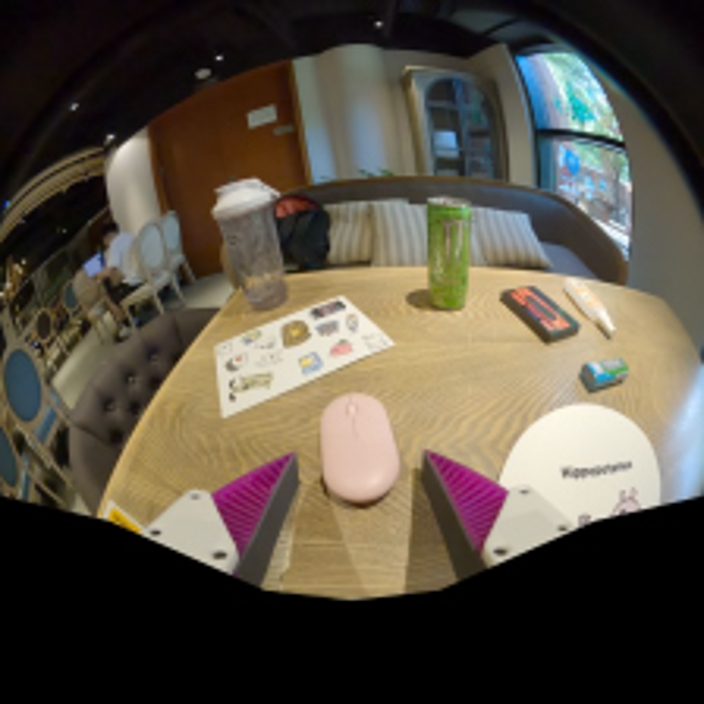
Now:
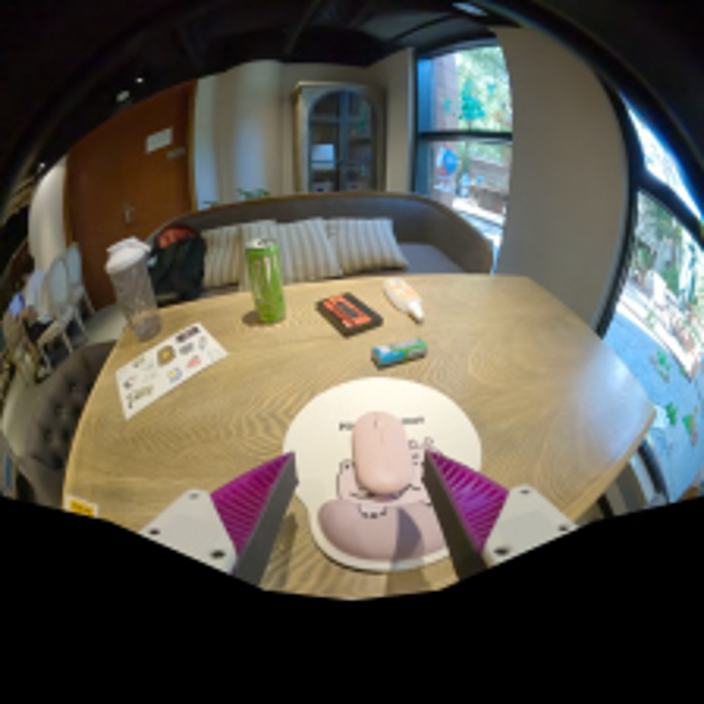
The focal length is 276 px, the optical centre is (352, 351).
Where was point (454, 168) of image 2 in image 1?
[576, 169]
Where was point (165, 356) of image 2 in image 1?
[293, 334]
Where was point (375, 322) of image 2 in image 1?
[574, 328]
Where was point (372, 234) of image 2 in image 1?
[513, 227]
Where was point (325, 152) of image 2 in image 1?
[447, 139]
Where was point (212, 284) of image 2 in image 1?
[338, 260]
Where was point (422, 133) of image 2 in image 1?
[541, 129]
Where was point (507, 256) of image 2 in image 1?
[636, 271]
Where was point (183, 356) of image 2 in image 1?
[324, 338]
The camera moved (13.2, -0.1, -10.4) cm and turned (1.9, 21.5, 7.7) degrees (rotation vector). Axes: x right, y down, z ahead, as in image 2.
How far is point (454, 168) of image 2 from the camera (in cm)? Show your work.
In image 1: (576, 169)
Lens distortion: too large to triangulate
Depth ≈ 167.4 cm
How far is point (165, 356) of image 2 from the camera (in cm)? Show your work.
In image 1: (293, 334)
Lens distortion: too large to triangulate
Depth ≈ 41.9 cm
